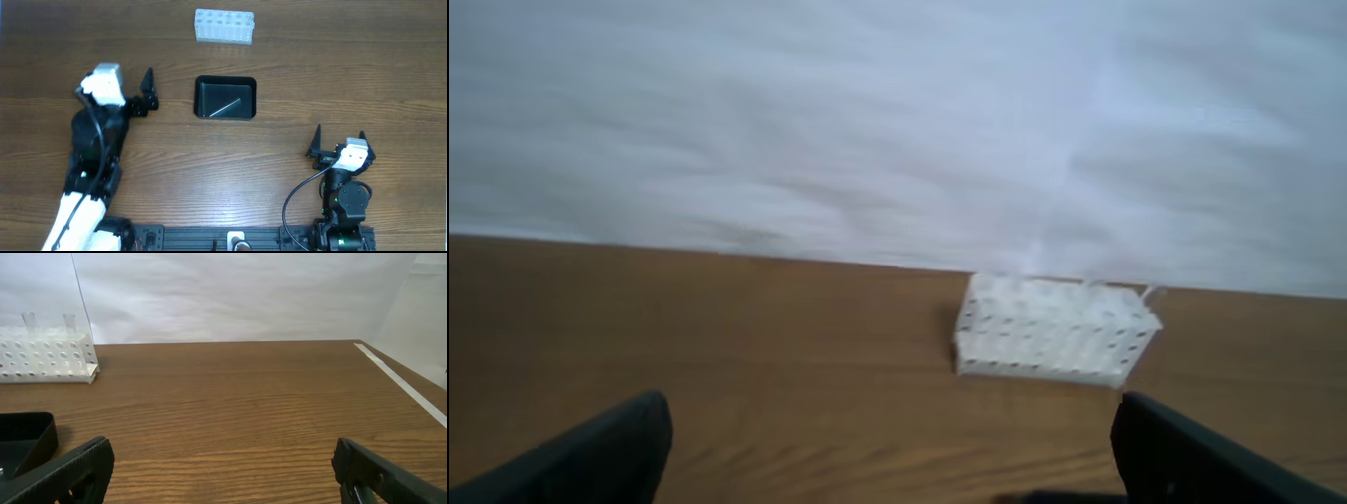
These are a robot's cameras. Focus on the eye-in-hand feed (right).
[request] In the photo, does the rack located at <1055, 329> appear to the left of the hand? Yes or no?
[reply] No
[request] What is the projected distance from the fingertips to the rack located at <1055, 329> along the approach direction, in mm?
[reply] 293
